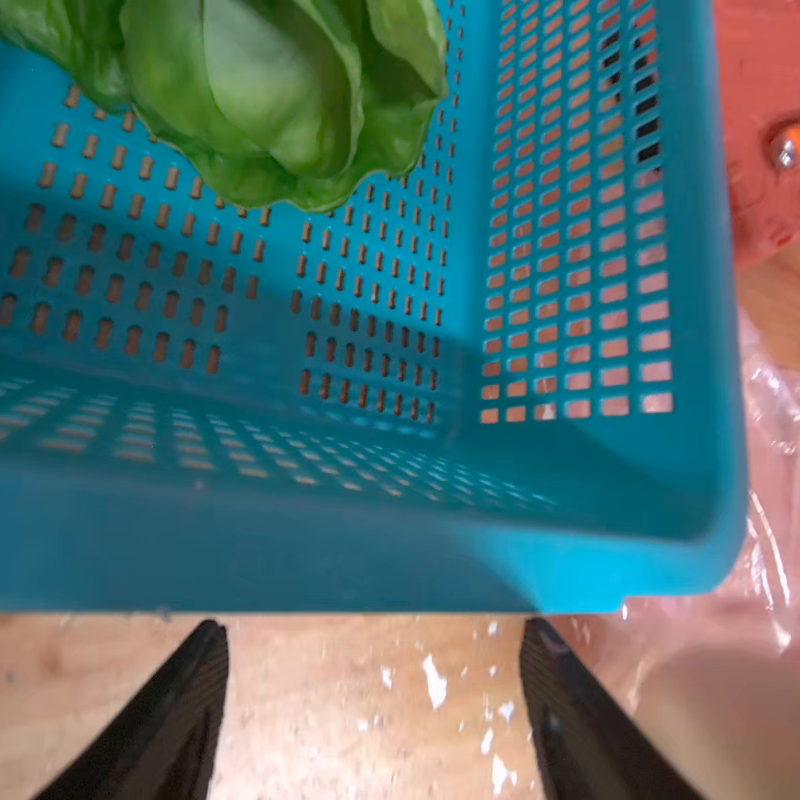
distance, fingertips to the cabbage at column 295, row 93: 14.7 centimeters.
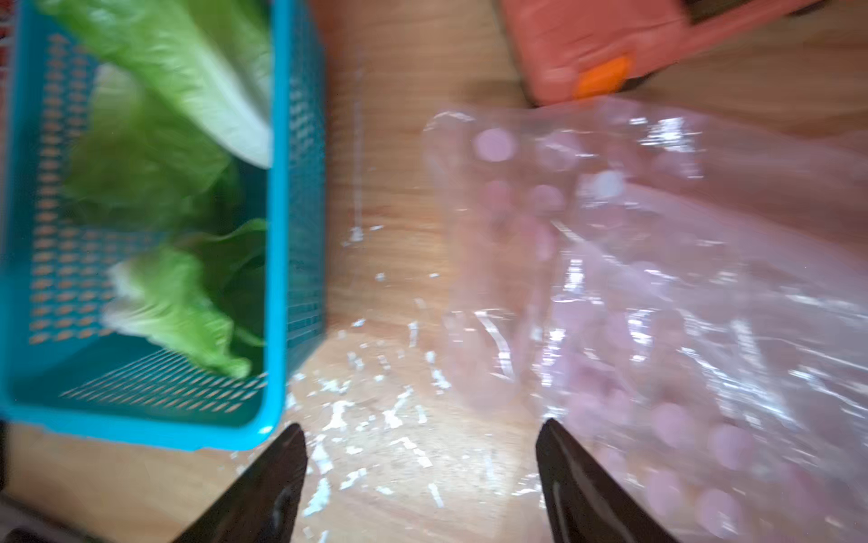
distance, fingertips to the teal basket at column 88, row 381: 29.7 centimeters.
